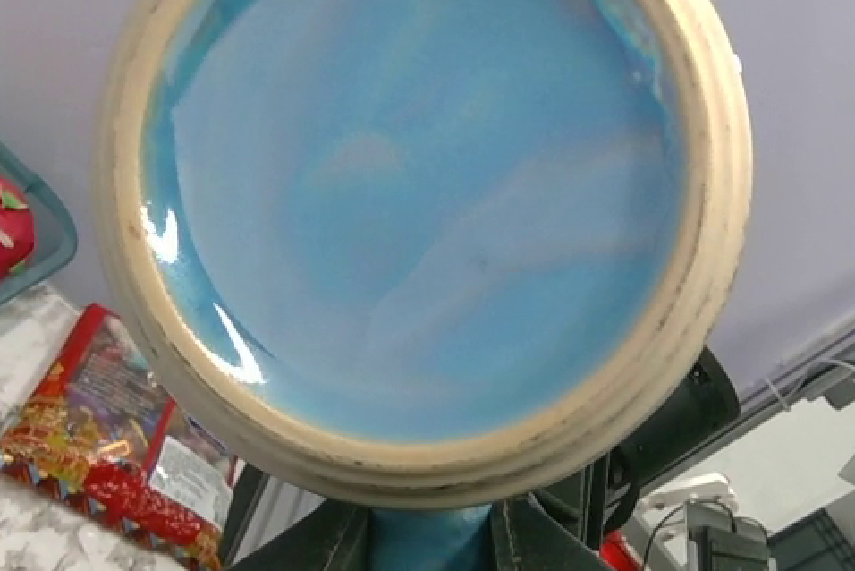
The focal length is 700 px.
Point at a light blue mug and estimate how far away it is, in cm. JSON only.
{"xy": [421, 188], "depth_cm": 9.1}
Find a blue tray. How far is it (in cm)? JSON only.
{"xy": [56, 247], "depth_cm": 63.7}
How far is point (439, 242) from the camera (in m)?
0.091
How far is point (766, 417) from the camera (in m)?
0.797
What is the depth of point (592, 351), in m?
0.087
